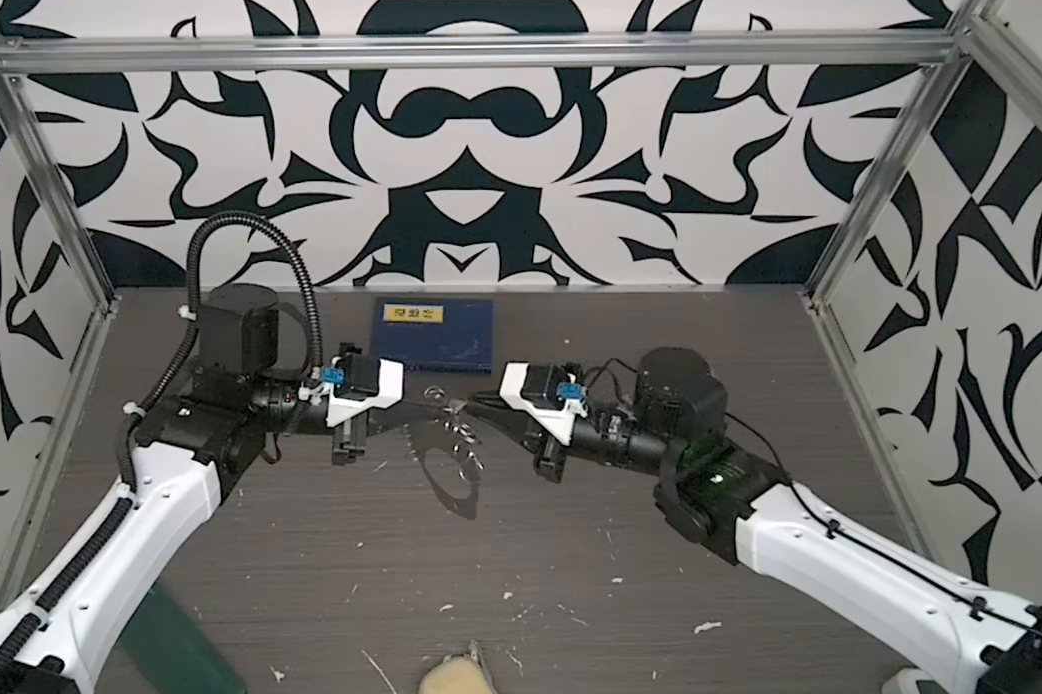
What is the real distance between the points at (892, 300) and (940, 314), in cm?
9.5
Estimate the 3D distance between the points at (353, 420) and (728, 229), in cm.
81.8
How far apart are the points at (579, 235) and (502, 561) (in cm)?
53.6
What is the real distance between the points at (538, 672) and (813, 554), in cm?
41.0
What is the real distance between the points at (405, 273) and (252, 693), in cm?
68.3
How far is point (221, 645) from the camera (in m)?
0.875
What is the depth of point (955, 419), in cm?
97.1
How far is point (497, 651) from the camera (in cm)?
87.0
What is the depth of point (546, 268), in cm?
124.5
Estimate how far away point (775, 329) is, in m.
1.216
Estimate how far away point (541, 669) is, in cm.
85.6
